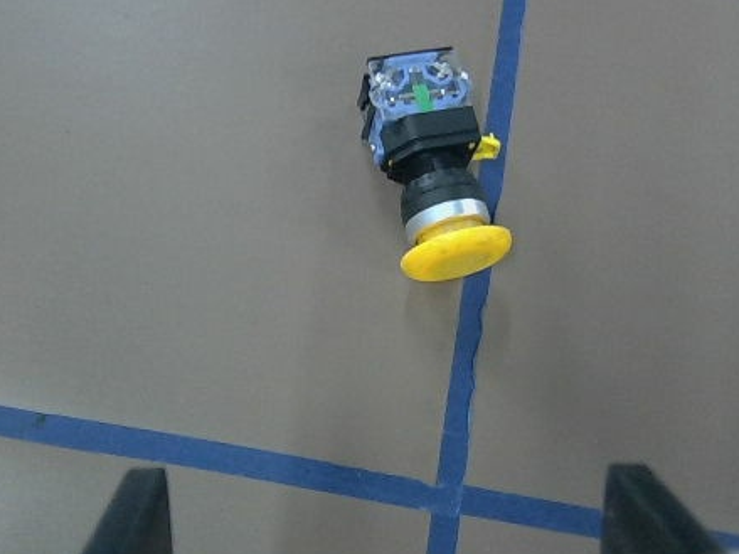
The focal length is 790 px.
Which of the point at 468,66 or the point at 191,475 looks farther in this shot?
the point at 468,66

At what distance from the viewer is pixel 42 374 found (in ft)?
0.840

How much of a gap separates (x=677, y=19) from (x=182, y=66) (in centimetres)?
20.4

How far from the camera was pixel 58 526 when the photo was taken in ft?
0.799

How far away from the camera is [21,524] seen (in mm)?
242

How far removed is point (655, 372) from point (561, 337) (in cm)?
3.7

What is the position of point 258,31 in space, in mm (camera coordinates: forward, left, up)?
(306, 43, 95)

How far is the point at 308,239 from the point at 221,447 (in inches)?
3.14

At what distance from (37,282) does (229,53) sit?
112mm

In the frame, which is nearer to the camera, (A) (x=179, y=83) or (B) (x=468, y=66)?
(A) (x=179, y=83)

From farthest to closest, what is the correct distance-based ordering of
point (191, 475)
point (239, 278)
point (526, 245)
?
point (526, 245) > point (239, 278) > point (191, 475)

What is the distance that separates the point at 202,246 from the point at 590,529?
16.6 centimetres

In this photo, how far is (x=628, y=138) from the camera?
318mm

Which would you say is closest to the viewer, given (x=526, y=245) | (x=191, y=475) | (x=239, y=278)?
(x=191, y=475)

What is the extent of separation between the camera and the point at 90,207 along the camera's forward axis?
275 millimetres

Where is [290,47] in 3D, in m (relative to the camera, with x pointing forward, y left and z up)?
(0.306, 0.031, 0.088)

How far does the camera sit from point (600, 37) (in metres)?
0.330

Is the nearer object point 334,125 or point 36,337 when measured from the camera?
point 36,337

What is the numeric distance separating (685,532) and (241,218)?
0.197 m

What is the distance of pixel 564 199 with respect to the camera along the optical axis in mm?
306

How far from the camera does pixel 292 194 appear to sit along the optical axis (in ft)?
0.949

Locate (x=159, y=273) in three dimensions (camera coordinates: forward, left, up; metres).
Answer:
(0.272, 0.074, 0.001)

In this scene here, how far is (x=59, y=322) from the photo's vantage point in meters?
0.262
